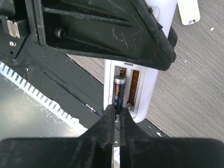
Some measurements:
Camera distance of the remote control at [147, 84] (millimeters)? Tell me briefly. 124 millimeters from the camera.
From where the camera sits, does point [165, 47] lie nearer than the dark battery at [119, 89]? yes
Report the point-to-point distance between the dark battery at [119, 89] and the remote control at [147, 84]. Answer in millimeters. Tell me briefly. It's about 23 millimeters.
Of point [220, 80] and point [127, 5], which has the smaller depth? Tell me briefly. Point [127, 5].
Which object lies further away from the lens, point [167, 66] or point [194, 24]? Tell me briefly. Farther: point [194, 24]
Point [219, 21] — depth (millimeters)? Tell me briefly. I'd say 242 millimeters.
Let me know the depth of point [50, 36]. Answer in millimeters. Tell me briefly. Its depth is about 101 millimeters.
